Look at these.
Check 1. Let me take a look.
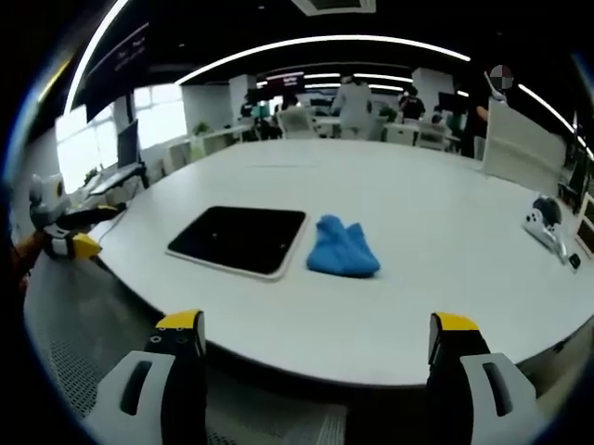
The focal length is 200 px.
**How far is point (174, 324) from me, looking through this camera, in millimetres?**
Around 82 millimeters

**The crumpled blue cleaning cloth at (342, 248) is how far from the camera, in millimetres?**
Around 248 millimeters

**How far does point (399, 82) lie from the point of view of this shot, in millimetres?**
Around 3964 millimeters

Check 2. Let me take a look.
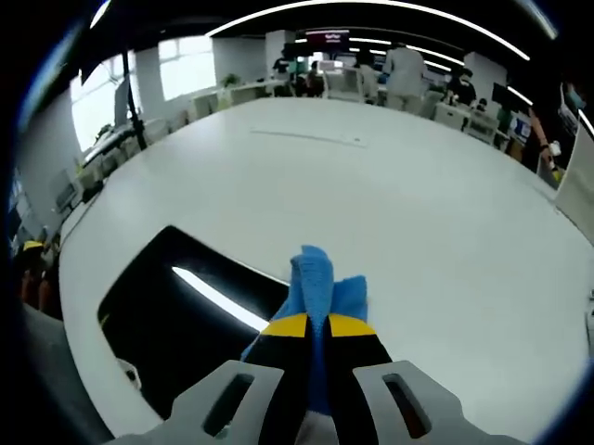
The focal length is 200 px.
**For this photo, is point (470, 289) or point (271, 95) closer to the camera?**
Point (470, 289)

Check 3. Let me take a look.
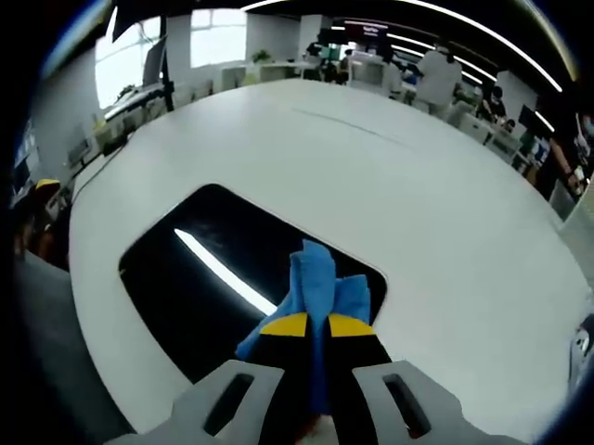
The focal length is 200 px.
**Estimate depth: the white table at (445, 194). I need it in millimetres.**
Around 254 millimeters

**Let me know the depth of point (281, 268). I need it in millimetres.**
Around 151 millimeters

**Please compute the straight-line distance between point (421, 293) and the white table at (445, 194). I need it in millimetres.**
Around 195 millimeters

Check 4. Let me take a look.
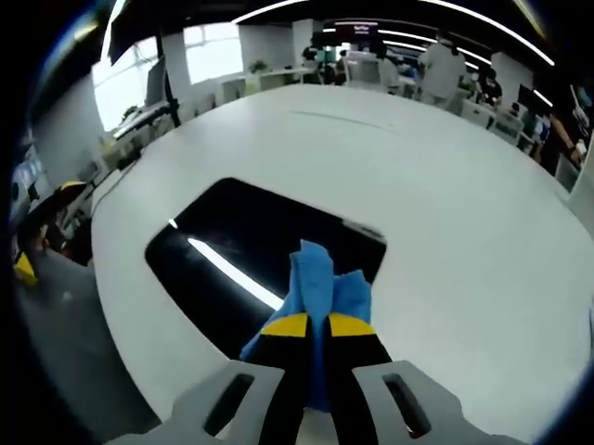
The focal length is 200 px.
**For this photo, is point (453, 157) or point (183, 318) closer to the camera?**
Point (183, 318)

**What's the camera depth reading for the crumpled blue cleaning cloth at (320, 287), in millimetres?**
Around 111 millimeters

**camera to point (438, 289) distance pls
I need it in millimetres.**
Around 137 millimeters

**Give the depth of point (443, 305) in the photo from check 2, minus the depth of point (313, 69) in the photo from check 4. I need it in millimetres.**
-3074 millimeters

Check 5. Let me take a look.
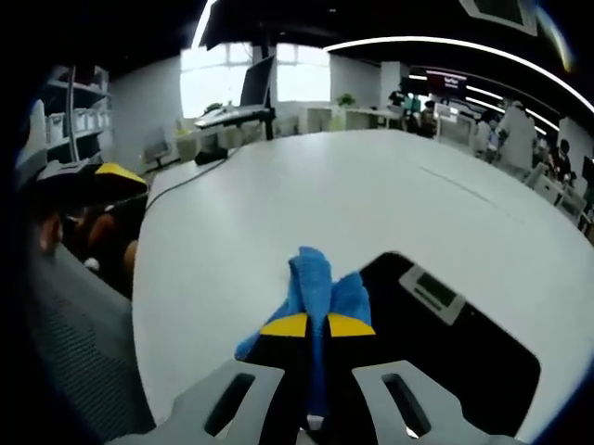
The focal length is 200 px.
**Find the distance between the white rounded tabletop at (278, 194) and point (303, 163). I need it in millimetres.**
Around 147 millimeters

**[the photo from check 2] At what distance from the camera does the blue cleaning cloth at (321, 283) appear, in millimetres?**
Around 115 millimeters

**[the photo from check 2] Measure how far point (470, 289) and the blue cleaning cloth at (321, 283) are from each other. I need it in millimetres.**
Around 154 millimeters

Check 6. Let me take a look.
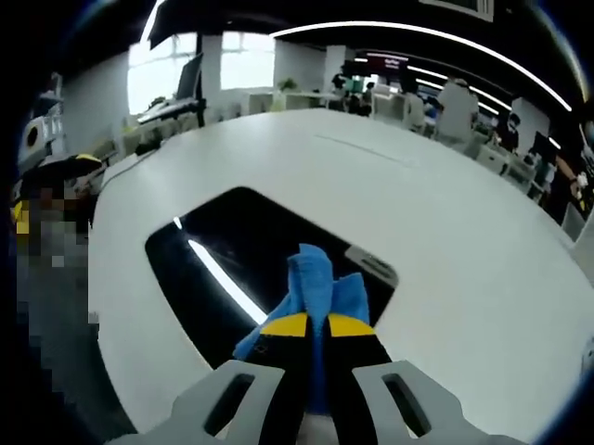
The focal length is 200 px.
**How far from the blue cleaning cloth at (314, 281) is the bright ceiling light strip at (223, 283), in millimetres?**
Around 77 millimeters

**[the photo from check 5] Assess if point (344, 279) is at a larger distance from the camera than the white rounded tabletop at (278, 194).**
Nope

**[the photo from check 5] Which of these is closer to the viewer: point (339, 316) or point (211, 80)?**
Point (339, 316)

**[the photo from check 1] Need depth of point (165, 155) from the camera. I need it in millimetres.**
Around 3732 millimeters

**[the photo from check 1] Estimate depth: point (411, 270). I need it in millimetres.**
Around 229 millimeters

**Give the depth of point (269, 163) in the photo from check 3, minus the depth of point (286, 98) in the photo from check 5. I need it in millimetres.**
-3942 millimeters

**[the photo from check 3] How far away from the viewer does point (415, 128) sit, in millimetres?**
Around 467 millimeters

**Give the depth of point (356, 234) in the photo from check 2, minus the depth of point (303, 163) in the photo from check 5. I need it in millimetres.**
-211 millimeters

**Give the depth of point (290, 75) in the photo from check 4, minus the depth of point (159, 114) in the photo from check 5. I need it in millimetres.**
737 millimeters

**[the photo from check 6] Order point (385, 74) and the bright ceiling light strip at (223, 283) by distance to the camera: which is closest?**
The bright ceiling light strip at (223, 283)

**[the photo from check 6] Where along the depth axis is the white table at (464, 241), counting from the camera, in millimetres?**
Around 209 millimeters

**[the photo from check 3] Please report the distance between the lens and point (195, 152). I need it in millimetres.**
Around 274 millimeters

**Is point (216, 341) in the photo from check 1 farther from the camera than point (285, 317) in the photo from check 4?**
Yep

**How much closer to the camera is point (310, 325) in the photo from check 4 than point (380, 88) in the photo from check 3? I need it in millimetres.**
1430 millimeters

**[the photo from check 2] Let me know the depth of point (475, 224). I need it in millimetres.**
Around 200 millimeters

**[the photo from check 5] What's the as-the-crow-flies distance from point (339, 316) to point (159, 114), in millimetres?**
Around 4757 millimeters

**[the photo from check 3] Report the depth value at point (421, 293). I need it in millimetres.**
Around 148 millimeters

